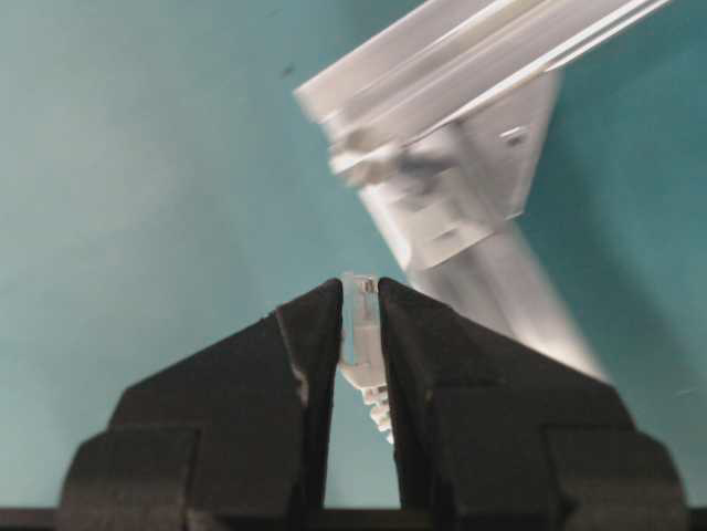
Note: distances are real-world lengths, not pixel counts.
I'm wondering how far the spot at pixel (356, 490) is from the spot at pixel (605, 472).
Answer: 6.7 in
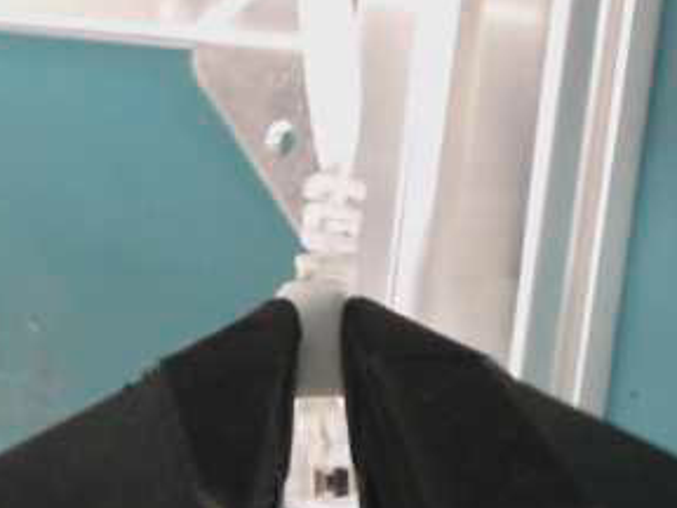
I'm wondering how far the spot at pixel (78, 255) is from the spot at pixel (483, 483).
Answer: 6.9 in
